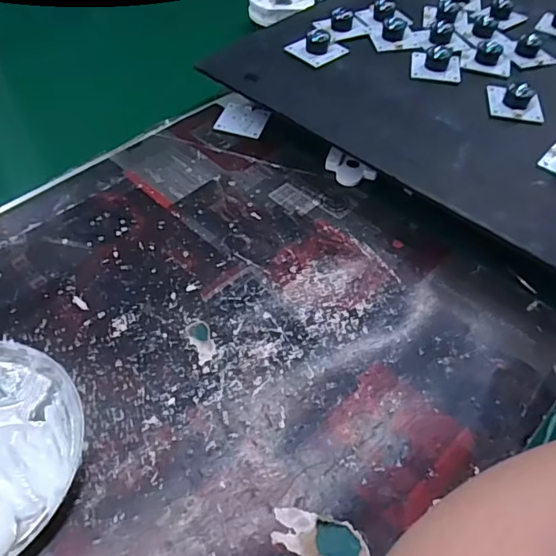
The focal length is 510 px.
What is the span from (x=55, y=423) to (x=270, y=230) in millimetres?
193

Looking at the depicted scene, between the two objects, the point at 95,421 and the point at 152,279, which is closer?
the point at 95,421

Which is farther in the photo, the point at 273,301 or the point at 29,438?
the point at 273,301

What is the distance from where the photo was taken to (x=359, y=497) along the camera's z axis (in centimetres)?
26.2

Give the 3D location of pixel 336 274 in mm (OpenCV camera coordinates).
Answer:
(41, -2, 354)

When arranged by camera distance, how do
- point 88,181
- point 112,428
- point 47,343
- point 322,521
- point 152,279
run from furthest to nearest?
point 88,181
point 152,279
point 47,343
point 112,428
point 322,521

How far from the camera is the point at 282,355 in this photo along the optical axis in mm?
311

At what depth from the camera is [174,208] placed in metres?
0.390

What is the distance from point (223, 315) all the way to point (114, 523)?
13.3 cm

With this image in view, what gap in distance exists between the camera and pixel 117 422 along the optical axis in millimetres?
283

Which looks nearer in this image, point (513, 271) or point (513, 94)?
point (513, 271)

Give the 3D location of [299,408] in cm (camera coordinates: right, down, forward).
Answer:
(1.3, 7.5, 29.1)

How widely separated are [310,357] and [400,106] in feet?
0.767

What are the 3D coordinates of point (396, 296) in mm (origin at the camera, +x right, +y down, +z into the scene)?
(80, 13, 344)

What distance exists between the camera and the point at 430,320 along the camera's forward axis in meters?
0.331

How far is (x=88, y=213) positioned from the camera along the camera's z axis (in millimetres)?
382

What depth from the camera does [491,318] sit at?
335 mm

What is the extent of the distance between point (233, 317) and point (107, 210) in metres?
0.138

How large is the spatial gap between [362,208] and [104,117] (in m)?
0.608

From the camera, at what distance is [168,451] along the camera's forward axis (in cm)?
27.5

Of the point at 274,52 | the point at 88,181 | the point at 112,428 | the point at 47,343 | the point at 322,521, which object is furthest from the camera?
the point at 274,52

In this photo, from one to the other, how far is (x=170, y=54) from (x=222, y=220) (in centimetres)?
53.9

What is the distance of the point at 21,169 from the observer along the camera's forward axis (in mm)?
871
